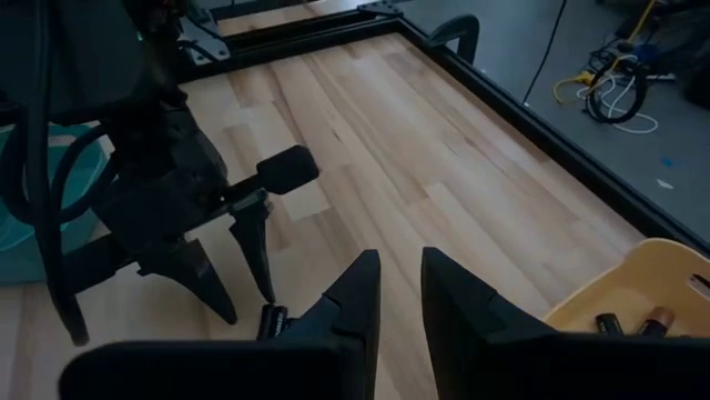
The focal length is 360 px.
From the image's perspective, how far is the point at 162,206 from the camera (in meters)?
0.20

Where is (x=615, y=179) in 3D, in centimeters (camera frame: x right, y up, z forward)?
(25.7, 2.2, 35.9)

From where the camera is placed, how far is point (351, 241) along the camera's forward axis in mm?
336

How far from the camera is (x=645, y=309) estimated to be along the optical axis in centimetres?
28.3

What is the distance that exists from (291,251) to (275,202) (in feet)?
0.20

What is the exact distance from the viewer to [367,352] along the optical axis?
0.215 feet

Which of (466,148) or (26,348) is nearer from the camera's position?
(26,348)

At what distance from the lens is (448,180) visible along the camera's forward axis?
15.19 inches

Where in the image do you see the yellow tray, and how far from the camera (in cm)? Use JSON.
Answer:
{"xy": [642, 300], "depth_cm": 28.5}

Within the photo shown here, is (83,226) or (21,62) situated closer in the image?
(21,62)

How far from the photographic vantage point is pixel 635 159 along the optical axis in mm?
1616

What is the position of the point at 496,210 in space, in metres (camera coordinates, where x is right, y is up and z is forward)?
(0.137, -0.009, 0.358)

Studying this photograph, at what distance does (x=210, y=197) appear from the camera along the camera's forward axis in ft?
0.79

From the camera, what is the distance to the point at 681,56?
202.4 centimetres

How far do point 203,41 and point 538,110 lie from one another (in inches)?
70.37

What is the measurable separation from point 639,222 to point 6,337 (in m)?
0.55

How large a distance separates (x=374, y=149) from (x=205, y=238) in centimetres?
20.4

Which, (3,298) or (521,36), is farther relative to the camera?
(521,36)
